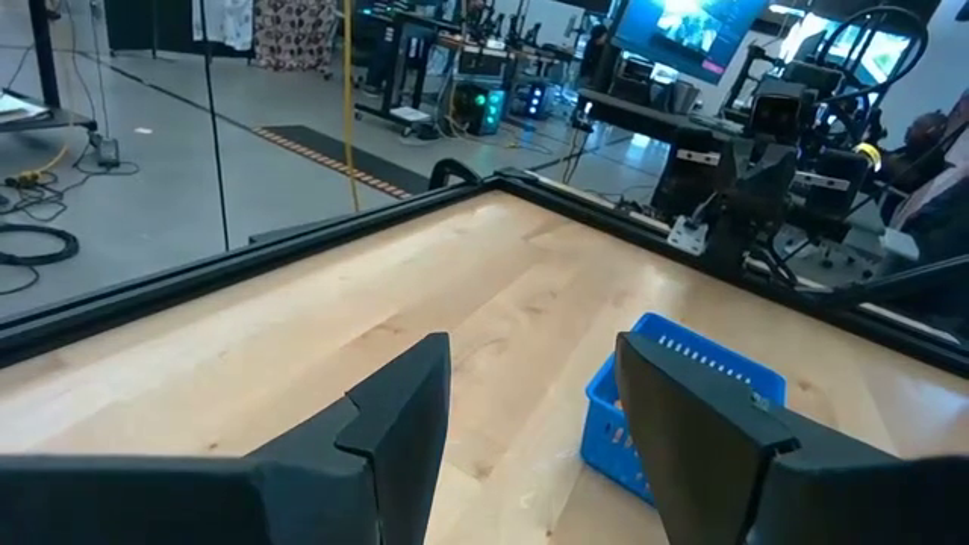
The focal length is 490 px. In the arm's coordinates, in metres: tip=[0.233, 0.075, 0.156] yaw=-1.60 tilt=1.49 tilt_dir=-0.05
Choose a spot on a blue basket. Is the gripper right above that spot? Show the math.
Blue basket: at (610, 454)
Where the gripper would land: below the picture
Error right in the picture ~ 0.101 m
Error up in the picture ~ 0.134 m
Picture right, in the arm's axes = (cos(yaw), sin(yaw)) = (cos(-1.60), sin(-1.60)) = (-0.029, -1.000)
Picture up, in the arm's axes = (-sin(yaw), cos(yaw)) = (1.000, -0.029)
Move = error right * picture right + error up * picture up = 0.101 * (-0.029, -1.000) + 0.134 * (1.000, -0.029) = (0.131, -0.105) m
Target = tip + move = (0.233, 0.075) + (0.131, -0.105) = (0.364, -0.030) m
Length of the move = sqrt(0.131**2 + (-0.105)**2) = 0.168 m
Lined up (within 0.02 m)? 0.168 >= 0.02, so no
